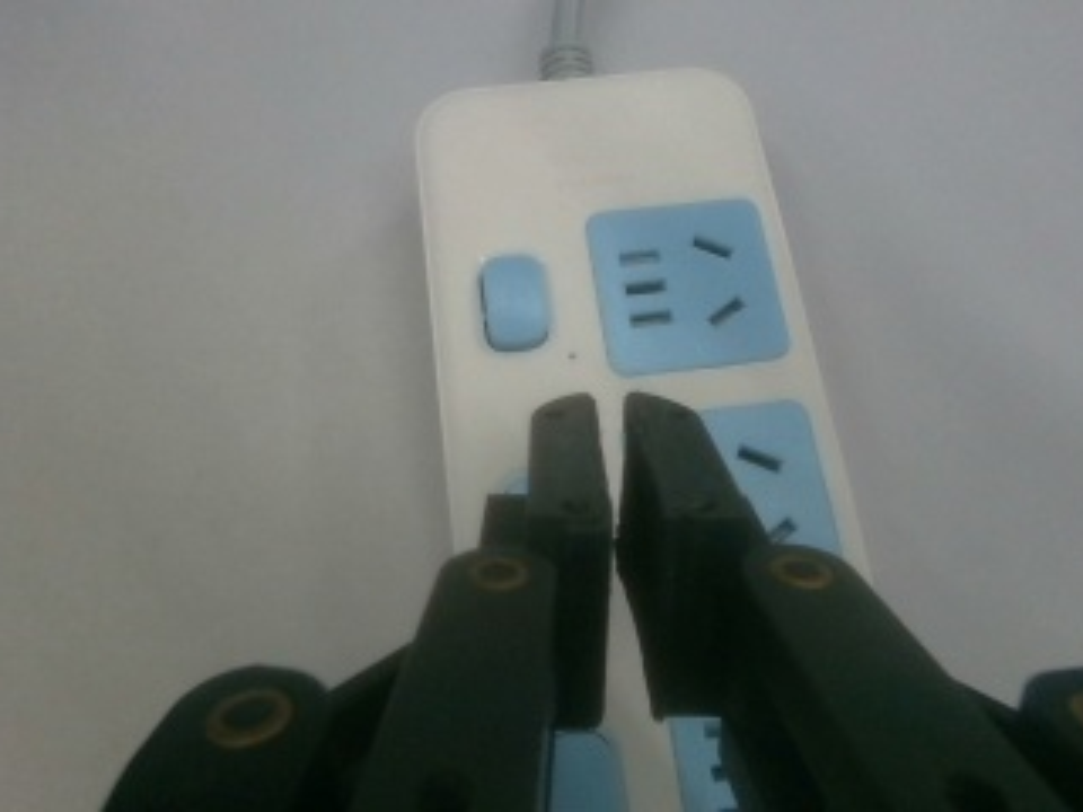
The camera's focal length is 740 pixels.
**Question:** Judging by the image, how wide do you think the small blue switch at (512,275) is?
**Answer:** 12 millimeters

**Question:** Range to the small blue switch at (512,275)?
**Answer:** 139 millimeters

